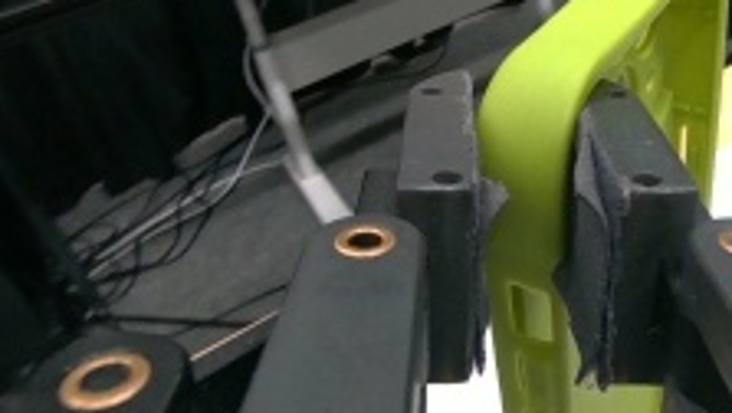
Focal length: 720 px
In this image, the depth of the surface at (264, 227) is roughly 1.8 m.
In terms of distance to the camera, between the surface at (323, 270) and the surface at (77, 63) the larger belongs to the surface at (77, 63).
A straight line from the surface at (323, 270) to the surface at (264, 227) would be 1.7 m long.
The scene depth at the surface at (215, 152) is 2.2 m.
